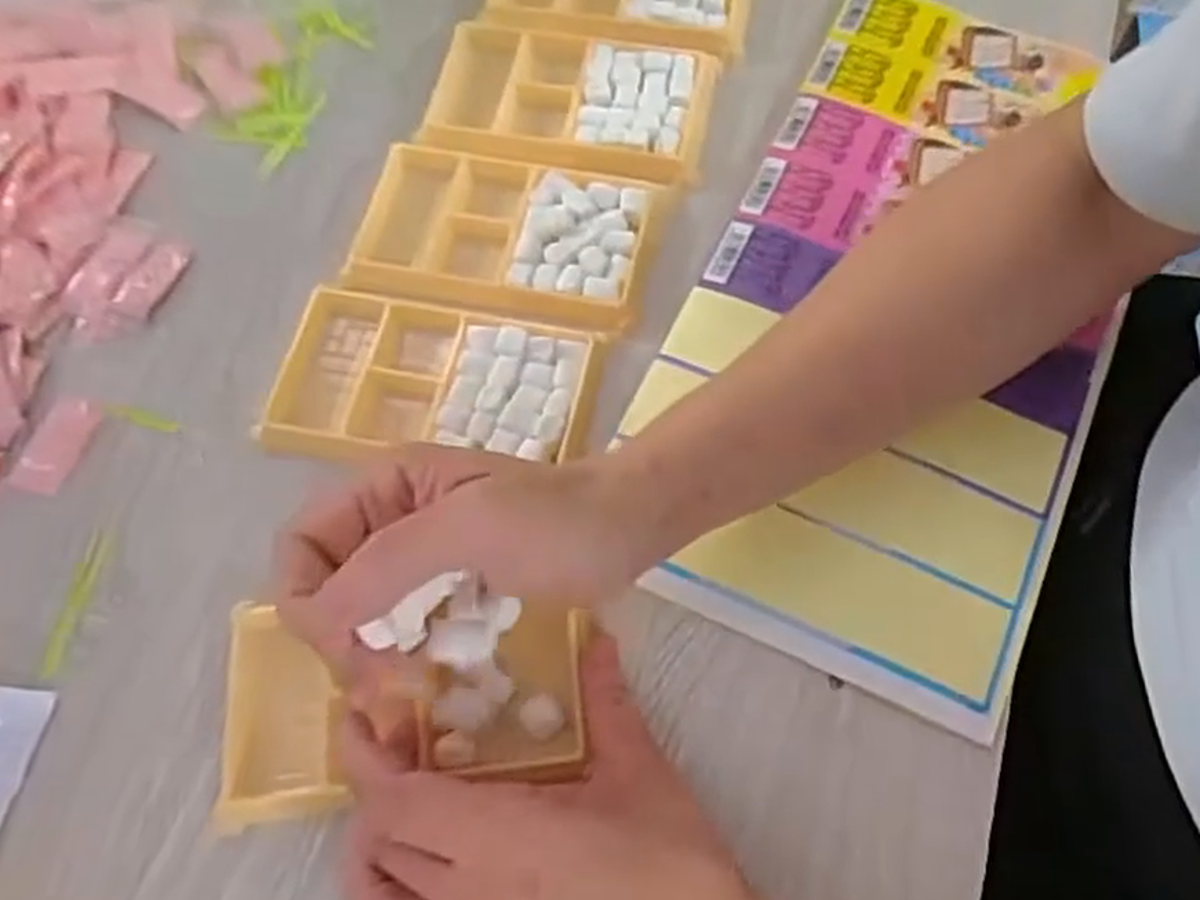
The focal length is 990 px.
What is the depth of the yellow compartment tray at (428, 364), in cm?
41.1
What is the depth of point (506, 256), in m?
0.44
